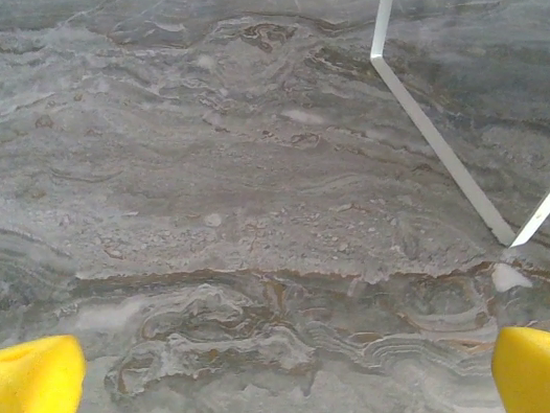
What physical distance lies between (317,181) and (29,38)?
1.044 feet

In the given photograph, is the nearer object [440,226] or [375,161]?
[440,226]

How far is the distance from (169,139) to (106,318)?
5.43 inches

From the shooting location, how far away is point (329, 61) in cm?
36.3

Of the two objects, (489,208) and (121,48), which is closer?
(489,208)

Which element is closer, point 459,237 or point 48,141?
point 459,237

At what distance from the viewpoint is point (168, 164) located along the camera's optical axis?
0.291 metres

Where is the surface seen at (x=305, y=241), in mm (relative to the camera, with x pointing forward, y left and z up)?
(252, -19, -21)

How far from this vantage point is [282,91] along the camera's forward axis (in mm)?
338

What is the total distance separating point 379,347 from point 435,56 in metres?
0.273

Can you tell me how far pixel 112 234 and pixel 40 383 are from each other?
0.609ft

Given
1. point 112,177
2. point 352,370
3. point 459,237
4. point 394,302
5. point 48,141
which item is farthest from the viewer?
point 48,141

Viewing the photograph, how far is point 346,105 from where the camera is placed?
1.074ft

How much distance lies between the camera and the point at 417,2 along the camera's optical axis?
355mm

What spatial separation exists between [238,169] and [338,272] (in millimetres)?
101

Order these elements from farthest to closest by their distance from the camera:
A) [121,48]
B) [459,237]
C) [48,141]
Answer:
[121,48] > [48,141] > [459,237]

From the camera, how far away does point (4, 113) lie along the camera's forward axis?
12.75 inches

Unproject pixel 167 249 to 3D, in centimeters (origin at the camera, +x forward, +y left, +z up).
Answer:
(25.0, 6.5, -2.6)

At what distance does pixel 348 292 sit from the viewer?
0.763 ft

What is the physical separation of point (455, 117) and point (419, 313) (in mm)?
170

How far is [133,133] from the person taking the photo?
309mm

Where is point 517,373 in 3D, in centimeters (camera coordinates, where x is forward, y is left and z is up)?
(8.4, -5.0, -3.5)

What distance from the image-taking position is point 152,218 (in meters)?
0.263
